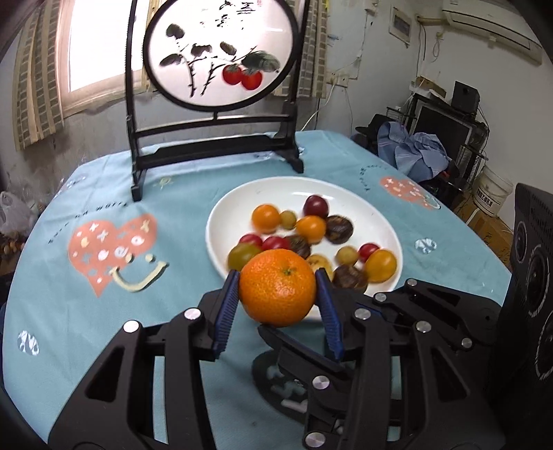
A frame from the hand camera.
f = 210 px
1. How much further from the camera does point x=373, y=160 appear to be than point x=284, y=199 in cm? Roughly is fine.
19
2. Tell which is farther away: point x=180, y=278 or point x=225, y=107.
point x=225, y=107
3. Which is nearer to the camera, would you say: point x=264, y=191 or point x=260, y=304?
point x=260, y=304
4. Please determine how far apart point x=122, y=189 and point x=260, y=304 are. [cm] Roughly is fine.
40
